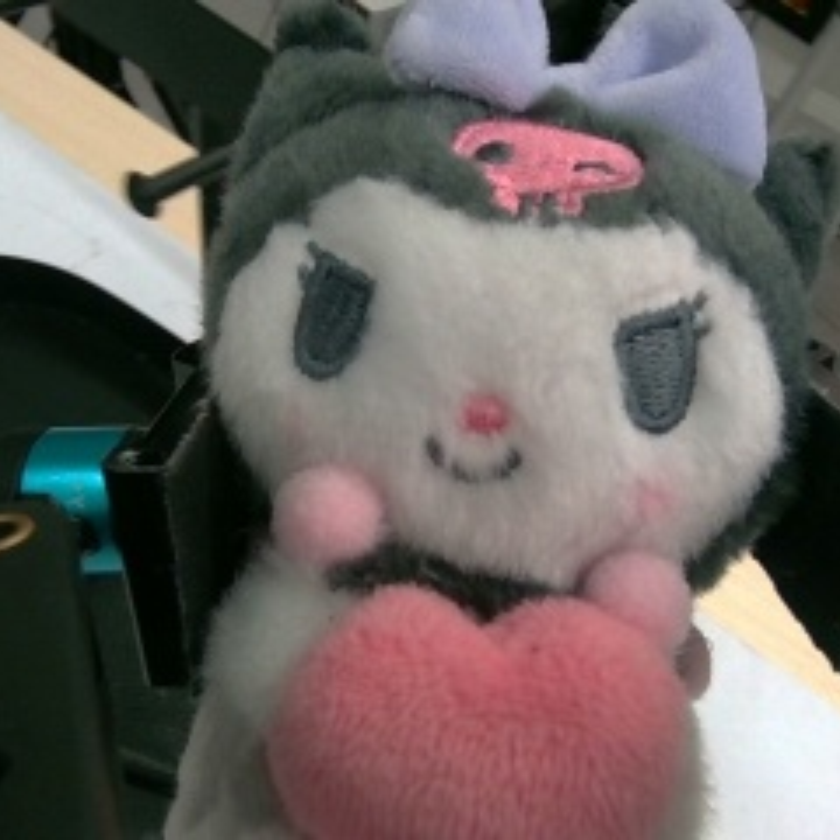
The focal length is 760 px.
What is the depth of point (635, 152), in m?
0.08
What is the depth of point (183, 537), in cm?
7.7
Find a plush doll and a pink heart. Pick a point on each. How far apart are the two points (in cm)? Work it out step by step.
Plush doll: at (512, 257), depth ≈ 7.1 cm
Pink heart: at (463, 729), depth ≈ 5.7 cm
Offset across the image ≈ 3.9 cm
Depth offset = 7.1 - 5.7 = 1.4 cm
Total distance = √(offset across the image² + depth offset²) = √(3.9² + 1.4²) = 4.1 cm
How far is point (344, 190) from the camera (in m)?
0.07
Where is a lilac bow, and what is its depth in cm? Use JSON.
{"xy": [666, 75], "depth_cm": 8.0}
